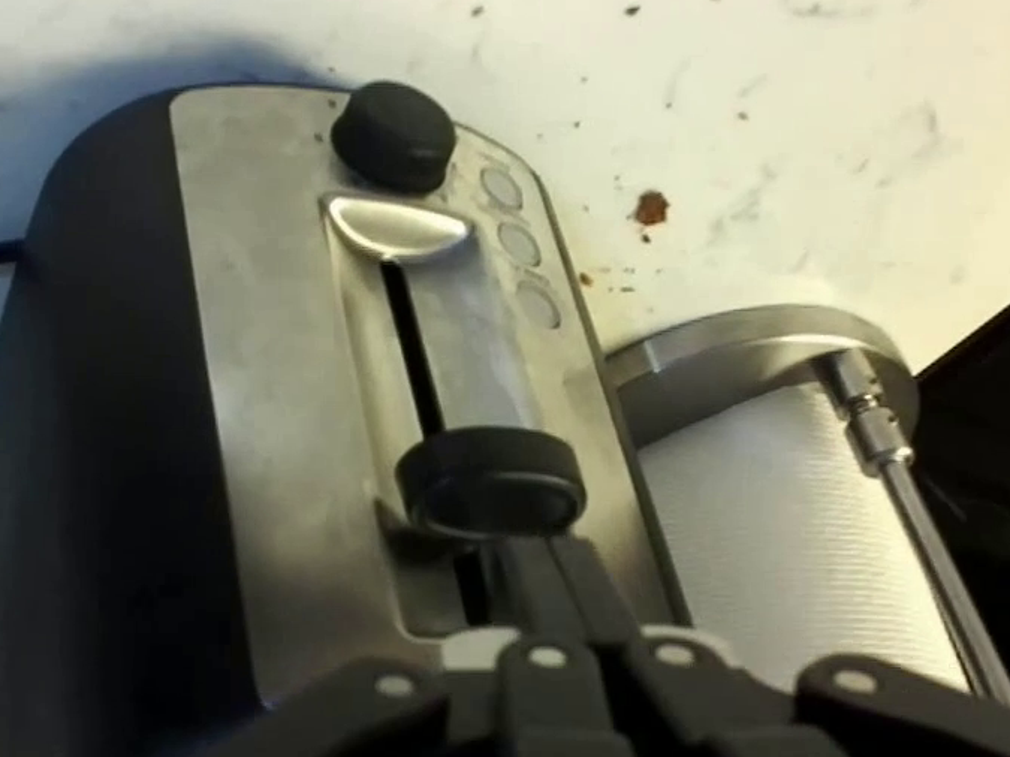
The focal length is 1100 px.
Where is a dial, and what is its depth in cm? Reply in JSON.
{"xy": [392, 136], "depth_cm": 24.9}
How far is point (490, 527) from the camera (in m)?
0.202
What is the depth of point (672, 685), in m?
0.121
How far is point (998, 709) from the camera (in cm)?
11.5
